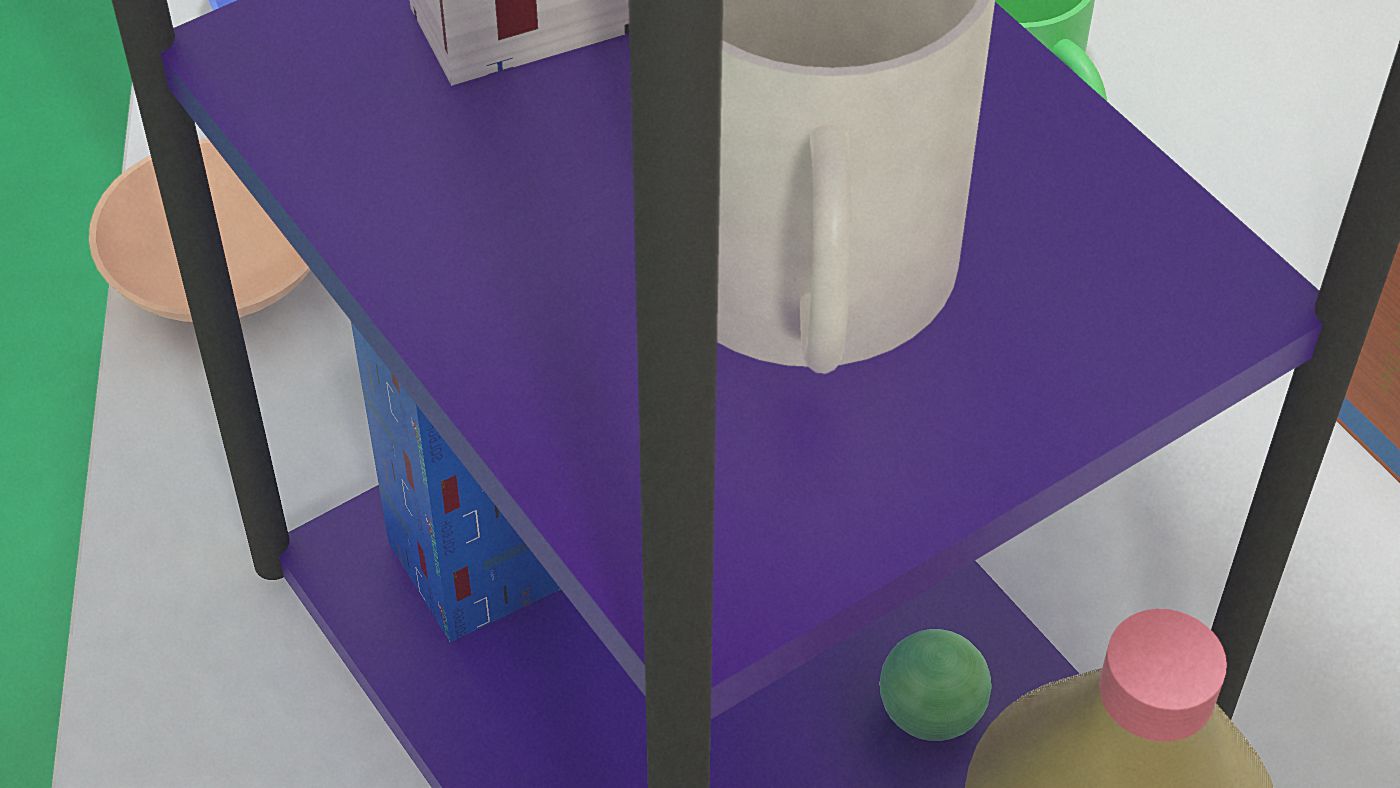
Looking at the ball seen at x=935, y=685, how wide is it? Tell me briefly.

Approximately 42 mm.

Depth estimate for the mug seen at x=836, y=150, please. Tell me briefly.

About 595 mm from the camera.

